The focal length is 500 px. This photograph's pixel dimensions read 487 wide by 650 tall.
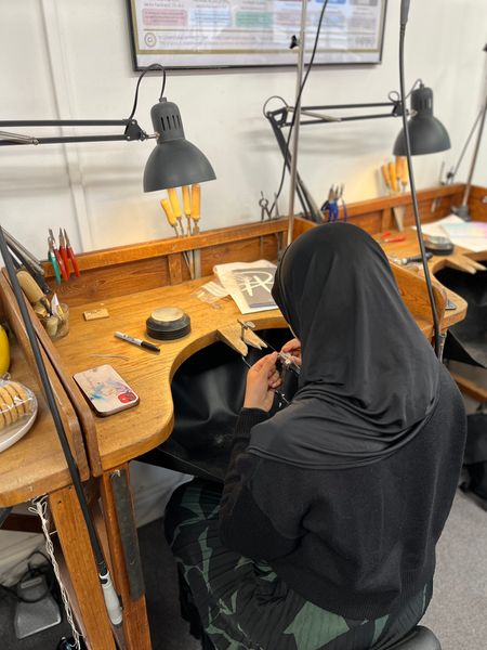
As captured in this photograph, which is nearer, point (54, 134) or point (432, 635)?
point (432, 635)

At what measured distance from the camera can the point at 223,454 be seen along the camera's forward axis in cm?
134

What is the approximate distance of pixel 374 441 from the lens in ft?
2.43

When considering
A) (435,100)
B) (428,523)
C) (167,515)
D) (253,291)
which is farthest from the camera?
(435,100)

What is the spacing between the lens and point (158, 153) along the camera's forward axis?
1112 millimetres

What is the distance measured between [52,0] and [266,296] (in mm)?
887

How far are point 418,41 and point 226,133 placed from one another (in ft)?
2.92

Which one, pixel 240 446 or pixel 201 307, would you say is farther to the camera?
pixel 201 307

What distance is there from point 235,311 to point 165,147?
1.55 feet

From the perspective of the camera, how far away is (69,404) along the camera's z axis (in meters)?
0.80

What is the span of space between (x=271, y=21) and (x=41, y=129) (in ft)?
2.48

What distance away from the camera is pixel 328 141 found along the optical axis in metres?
1.81

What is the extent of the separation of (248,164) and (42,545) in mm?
1400

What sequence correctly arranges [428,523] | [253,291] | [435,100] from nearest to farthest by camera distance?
1. [428,523]
2. [253,291]
3. [435,100]

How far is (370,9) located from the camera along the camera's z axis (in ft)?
5.50

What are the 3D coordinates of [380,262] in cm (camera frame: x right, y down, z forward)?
(22, -10, 80)

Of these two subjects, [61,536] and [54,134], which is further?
[54,134]

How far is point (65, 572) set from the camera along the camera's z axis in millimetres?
1294

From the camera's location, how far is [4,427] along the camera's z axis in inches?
35.3

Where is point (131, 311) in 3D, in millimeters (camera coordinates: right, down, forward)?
(-314, -38, 1404)

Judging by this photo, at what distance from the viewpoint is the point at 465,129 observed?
216 centimetres

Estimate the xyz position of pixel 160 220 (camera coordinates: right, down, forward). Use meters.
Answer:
(-0.26, -0.32, 1.55)

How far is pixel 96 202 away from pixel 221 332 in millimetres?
532
